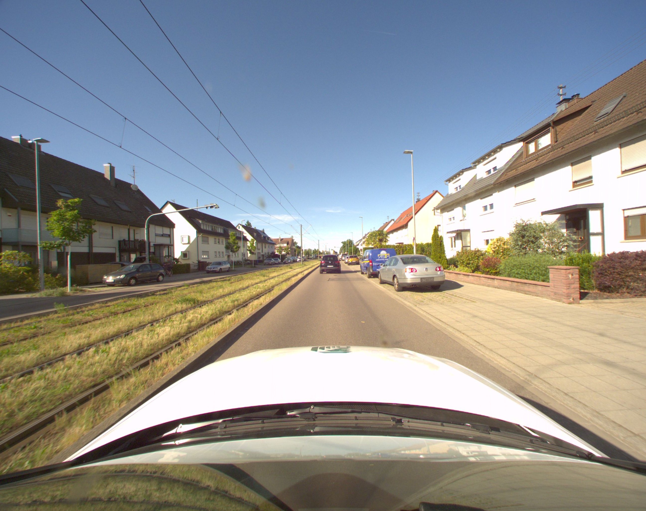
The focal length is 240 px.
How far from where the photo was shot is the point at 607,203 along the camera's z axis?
10550 millimetres

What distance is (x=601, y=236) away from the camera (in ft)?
35.2

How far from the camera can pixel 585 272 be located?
301 inches

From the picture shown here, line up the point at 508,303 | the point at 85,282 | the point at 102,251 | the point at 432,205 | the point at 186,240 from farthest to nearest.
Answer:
the point at 186,240
the point at 432,205
the point at 102,251
the point at 85,282
the point at 508,303

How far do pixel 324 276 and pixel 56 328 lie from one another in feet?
45.9

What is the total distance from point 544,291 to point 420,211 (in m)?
31.3

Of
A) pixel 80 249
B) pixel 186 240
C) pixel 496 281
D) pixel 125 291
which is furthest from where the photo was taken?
pixel 186 240

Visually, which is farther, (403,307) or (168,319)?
(403,307)

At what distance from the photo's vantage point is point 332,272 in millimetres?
22057

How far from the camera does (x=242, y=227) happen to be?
234ft

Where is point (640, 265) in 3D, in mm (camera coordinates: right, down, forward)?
(8413, 304, 6490)

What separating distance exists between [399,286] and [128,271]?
17.4 meters

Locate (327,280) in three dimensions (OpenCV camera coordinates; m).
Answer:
(-0.01, 1.62, 15.18)

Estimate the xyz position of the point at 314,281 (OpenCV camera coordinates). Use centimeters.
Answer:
(-80, 162, 1474)

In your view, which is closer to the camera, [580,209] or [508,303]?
[508,303]

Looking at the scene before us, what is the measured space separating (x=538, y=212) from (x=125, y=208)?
37.6 m

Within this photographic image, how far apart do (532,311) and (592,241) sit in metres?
8.82

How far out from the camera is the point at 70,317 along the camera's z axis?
666cm

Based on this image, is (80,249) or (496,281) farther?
(80,249)

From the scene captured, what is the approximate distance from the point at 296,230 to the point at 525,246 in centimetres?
3534

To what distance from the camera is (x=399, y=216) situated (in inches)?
2133

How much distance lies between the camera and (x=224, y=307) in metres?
7.22

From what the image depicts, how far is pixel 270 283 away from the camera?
13496mm
